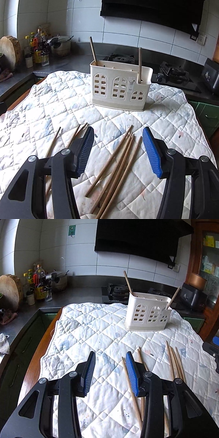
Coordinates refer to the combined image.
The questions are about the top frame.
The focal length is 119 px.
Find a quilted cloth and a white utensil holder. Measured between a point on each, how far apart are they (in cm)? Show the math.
Quilted cloth: pixel (56, 103), depth ≈ 39.2 cm
White utensil holder: pixel (120, 86), depth ≈ 36.2 cm
Offset in the image plane ≈ 23.9 cm
Depth offset = 39.2 − 36.2 = 3.0 cm
Straight-line distance = √(offset in the image plane² + depth offset²) = √(23.9² + 3.0²) = 24.1 cm
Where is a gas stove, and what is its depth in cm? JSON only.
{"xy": [173, 74], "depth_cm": 80.9}
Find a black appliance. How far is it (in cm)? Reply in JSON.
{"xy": [218, 79], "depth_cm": 63.2}
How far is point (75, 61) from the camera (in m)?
0.87
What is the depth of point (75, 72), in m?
0.62
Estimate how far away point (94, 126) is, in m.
0.33
